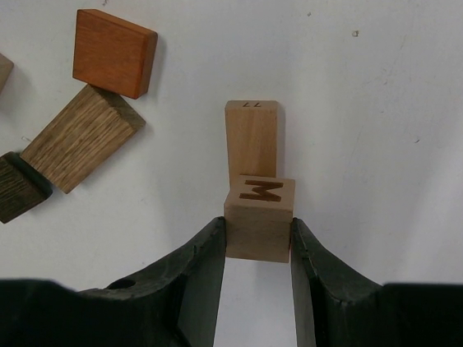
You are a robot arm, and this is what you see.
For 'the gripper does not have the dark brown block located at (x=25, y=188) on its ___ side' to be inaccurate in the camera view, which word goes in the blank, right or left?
Left
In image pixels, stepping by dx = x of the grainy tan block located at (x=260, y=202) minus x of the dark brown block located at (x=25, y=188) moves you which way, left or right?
Right
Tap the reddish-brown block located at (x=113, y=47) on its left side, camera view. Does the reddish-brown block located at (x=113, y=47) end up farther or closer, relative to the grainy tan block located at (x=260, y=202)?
Closer
